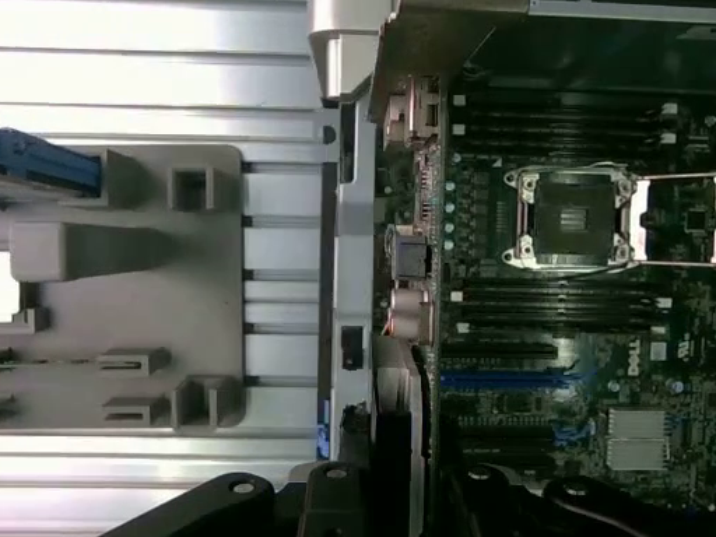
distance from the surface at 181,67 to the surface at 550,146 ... 27 centimetres
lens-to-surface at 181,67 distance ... 40 centimetres
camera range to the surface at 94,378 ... 41 centimetres
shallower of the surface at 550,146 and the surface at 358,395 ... The surface at 358,395
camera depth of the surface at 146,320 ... 41 centimetres
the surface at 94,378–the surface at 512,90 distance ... 37 centimetres
